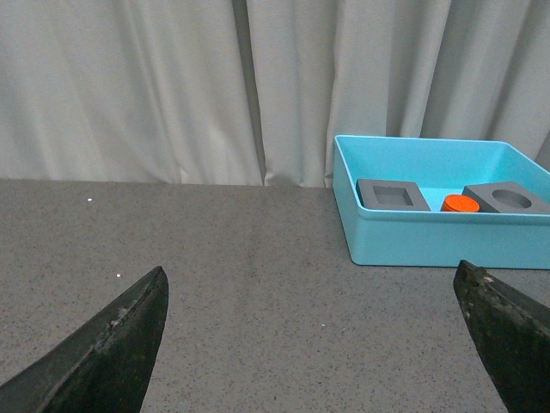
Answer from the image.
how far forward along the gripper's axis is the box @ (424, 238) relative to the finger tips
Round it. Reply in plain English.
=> The box @ (424, 238) lies ahead of the gripper tips, along the gripper axis, by 30cm.
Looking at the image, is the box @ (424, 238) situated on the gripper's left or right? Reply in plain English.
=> Relative to the gripper, the box @ (424, 238) is on the right.
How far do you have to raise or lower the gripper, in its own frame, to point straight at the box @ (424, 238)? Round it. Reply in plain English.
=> The gripper's vertical error to the box @ (424, 238), expressed in its own frame, is 19cm down.
